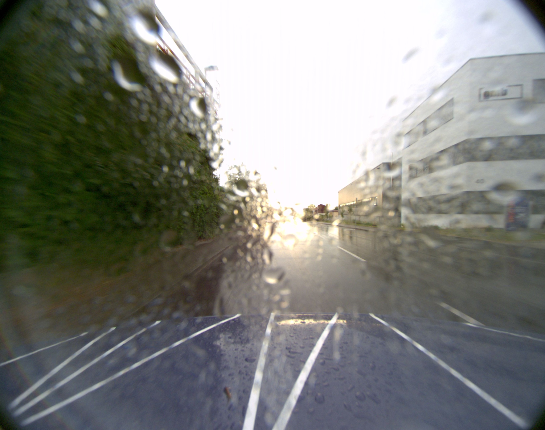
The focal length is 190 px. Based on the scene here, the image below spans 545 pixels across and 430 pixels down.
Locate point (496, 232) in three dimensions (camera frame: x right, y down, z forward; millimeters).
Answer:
(13484, 944, 11579)

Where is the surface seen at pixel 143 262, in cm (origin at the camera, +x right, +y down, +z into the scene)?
(-392, 137, 577)

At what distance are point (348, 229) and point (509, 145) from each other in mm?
12789

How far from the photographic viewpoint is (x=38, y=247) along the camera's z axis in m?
3.40

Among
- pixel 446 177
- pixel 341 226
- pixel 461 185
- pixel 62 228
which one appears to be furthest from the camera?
pixel 341 226

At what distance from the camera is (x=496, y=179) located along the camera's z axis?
13.2 metres

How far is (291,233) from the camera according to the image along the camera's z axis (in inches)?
687

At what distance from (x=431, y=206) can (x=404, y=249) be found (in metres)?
6.51

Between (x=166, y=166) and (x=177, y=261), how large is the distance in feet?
10.8

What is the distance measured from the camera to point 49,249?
347cm

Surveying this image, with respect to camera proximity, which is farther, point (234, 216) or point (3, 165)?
point (234, 216)

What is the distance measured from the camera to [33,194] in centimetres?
326

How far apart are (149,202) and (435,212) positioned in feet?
70.9

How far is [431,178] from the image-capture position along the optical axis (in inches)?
685

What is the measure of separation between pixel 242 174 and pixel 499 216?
100 ft

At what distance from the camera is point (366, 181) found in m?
33.8

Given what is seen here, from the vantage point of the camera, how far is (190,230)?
8.80 metres

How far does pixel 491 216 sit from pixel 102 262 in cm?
2106

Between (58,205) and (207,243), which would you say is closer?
(58,205)

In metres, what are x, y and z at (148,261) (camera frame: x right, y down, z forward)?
(-4.06, 1.43, 6.24)

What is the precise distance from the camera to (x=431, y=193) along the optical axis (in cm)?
1735

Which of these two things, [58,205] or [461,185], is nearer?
[58,205]

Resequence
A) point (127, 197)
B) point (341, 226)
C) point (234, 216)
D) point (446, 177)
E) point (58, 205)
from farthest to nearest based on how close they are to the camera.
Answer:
point (341, 226) > point (234, 216) > point (446, 177) > point (127, 197) > point (58, 205)
